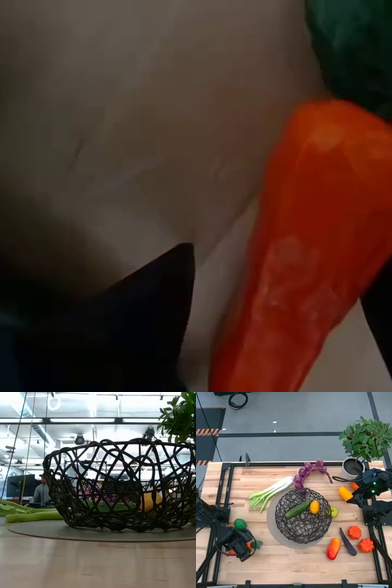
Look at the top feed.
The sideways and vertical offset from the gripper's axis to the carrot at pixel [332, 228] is 0 inches right and 1 inch up.
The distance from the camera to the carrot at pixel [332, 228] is 3 inches.
